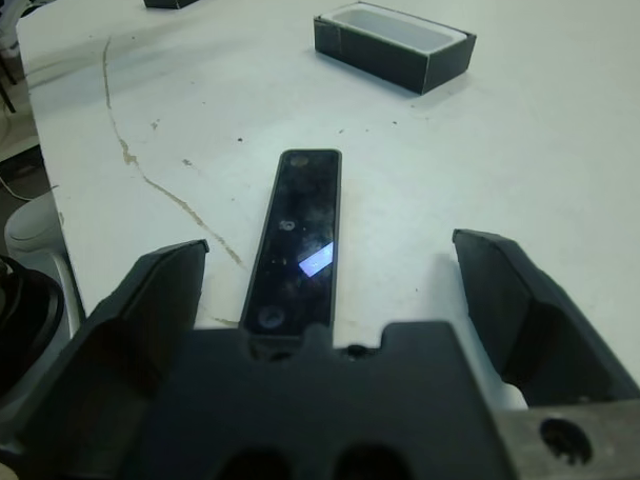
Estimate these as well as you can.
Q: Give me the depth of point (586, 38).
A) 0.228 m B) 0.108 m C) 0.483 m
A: A)
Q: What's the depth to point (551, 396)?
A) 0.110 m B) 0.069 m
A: B)
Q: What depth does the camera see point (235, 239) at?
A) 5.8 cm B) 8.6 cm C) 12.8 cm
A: C)
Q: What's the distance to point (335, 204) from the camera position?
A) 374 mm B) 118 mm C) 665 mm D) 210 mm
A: B)
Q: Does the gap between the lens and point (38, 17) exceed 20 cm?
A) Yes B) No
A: A)
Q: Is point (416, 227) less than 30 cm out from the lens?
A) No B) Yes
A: B)
